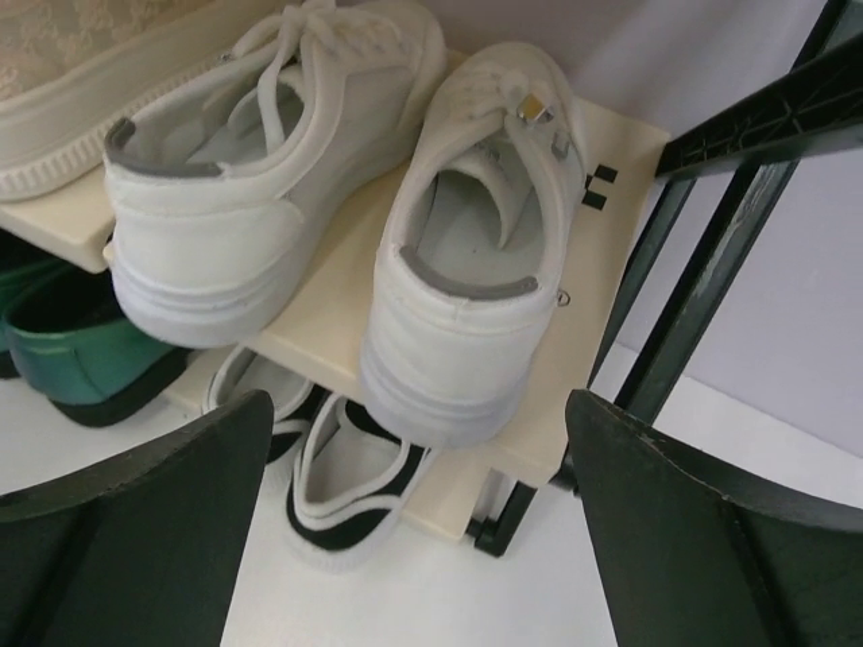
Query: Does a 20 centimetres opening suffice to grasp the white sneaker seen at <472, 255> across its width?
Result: Yes.
